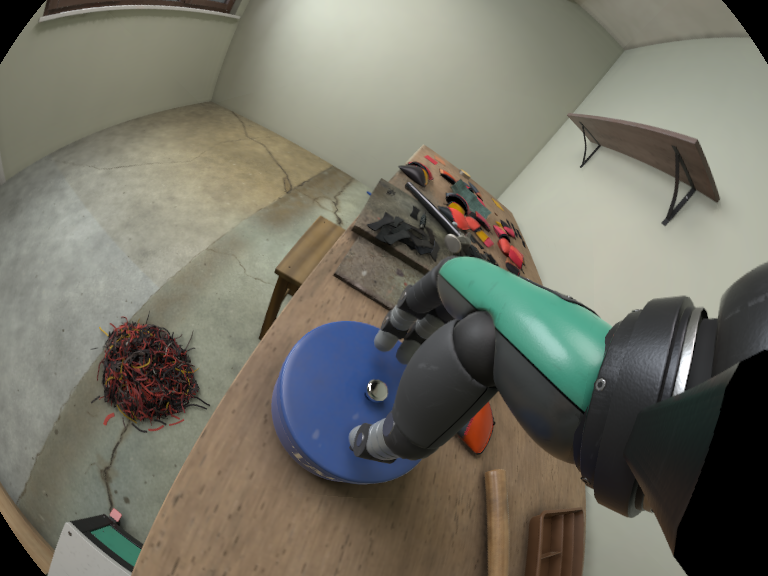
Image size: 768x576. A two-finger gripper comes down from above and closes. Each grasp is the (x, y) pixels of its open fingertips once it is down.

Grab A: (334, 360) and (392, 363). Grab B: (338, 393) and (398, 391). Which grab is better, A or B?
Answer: B

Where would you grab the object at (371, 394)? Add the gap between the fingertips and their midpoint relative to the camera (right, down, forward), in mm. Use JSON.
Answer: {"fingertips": [[357, 374], [384, 413]], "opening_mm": 42, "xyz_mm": [-11, 93, 222]}

